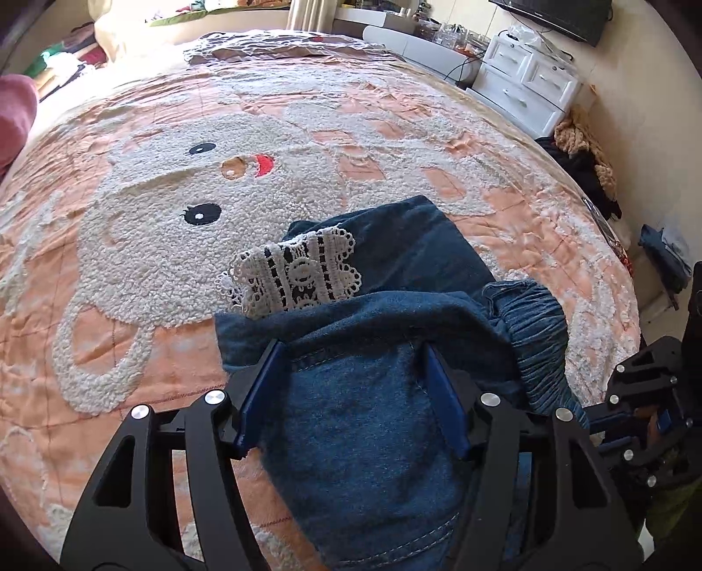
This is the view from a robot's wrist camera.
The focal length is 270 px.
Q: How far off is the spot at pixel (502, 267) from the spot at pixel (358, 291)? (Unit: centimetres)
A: 14.3
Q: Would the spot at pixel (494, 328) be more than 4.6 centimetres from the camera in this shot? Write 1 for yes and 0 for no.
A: 1
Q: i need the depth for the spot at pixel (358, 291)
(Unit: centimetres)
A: 14.5
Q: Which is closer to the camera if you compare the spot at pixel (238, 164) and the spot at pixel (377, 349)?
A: spot at pixel (377, 349)
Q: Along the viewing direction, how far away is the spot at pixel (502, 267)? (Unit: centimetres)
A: 20.9
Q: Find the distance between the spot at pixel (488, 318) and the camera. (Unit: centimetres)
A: 11.6
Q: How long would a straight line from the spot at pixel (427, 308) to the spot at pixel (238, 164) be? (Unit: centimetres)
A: 21.3
